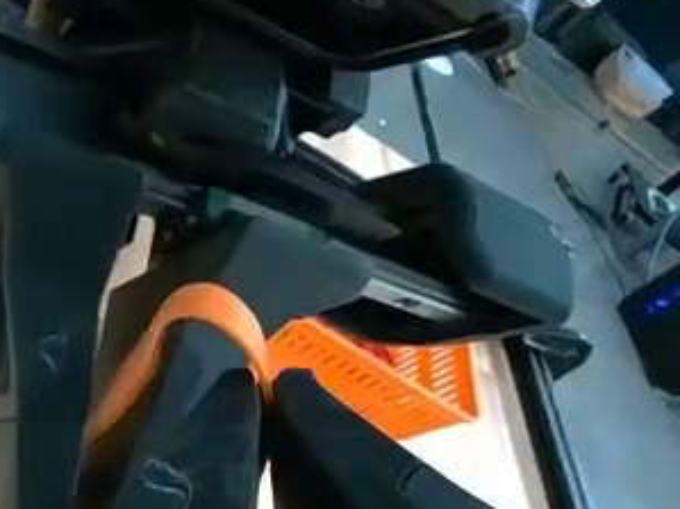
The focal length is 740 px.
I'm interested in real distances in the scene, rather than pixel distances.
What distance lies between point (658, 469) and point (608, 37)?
3.410m

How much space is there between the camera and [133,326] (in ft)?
0.455

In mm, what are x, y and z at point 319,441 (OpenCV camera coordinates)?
(-2, 20, 81)

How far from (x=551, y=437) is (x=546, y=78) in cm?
480.5

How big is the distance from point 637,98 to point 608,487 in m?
3.491

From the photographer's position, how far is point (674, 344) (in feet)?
10.136

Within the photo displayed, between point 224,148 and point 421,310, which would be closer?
point 224,148

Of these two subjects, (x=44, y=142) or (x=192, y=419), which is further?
(x=44, y=142)

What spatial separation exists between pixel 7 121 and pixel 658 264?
3949 mm

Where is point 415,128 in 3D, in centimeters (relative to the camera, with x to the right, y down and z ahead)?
(29.6, -52.8, 324.2)

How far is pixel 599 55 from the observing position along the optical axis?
5.275m

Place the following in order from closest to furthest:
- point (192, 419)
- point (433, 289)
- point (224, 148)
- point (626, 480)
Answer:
1. point (192, 419)
2. point (224, 148)
3. point (433, 289)
4. point (626, 480)

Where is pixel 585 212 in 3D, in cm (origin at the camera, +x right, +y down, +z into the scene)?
(118.2, -20.3, 394.4)

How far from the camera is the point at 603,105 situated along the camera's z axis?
17.448 feet

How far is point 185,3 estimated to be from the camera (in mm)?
123

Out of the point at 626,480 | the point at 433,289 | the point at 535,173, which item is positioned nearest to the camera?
the point at 433,289

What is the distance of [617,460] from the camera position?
2.492 m

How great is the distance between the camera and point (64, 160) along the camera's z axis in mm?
106

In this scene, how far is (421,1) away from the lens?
0.371 ft

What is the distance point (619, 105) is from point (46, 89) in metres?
5.529

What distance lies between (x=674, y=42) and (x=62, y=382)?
554.4 centimetres

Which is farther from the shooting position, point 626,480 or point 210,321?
point 626,480

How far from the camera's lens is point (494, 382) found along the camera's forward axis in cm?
56.7
